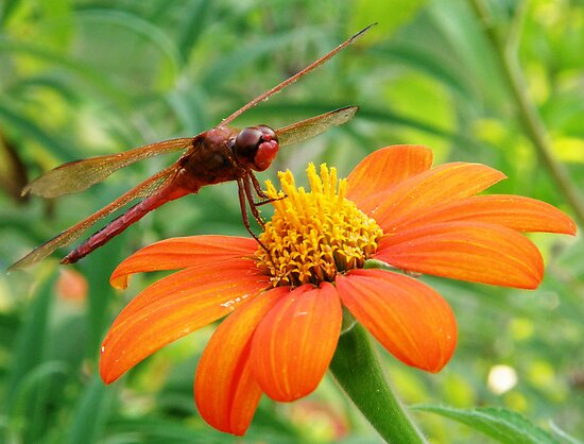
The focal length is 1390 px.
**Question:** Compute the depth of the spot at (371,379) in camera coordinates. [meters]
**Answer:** 0.210

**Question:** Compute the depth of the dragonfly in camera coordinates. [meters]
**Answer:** 0.225

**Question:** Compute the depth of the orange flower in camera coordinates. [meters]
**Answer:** 0.226

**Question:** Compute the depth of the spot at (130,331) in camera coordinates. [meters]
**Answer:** 0.206

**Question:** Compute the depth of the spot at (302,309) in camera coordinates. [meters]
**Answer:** 0.200

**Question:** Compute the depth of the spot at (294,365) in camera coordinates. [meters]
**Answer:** 0.188

